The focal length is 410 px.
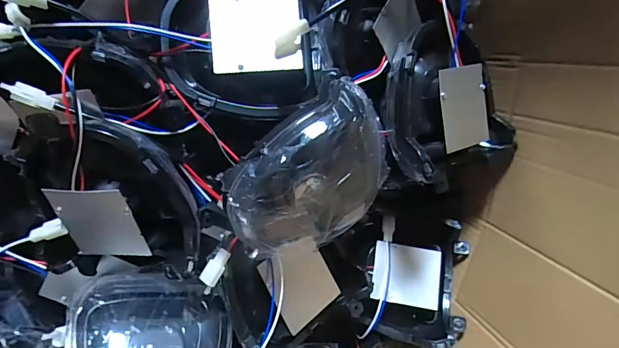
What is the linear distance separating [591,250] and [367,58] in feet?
0.78

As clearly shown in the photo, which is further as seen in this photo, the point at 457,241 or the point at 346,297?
the point at 457,241

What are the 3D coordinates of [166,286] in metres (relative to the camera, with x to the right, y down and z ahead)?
(-0.124, 0.097, 0.356)

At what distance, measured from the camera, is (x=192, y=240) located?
325 mm

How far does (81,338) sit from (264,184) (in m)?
0.19

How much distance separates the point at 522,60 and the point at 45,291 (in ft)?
1.63

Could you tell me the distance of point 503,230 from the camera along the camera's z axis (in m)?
0.41

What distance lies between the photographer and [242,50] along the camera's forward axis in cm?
32.7

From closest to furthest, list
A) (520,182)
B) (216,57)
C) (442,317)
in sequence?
(216,57) < (520,182) < (442,317)

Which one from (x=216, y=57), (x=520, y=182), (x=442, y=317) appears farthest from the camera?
(x=442, y=317)

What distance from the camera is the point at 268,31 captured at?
0.33m

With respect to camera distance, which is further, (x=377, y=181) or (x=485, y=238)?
(x=485, y=238)

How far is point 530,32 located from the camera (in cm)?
38.3

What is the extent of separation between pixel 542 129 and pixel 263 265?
10.86 inches

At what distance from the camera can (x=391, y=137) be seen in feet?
1.15

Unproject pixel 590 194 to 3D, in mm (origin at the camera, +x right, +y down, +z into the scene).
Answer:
(224, 16, 328)

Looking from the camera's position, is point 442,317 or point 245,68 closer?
point 245,68

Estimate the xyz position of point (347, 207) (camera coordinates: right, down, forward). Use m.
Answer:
(0.031, 0.027, 0.329)

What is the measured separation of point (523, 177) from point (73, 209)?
15.45 inches

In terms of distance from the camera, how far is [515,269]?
1.344ft

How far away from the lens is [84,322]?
0.32 m

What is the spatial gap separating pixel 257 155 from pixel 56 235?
18.9 centimetres

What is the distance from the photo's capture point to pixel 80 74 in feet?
1.21
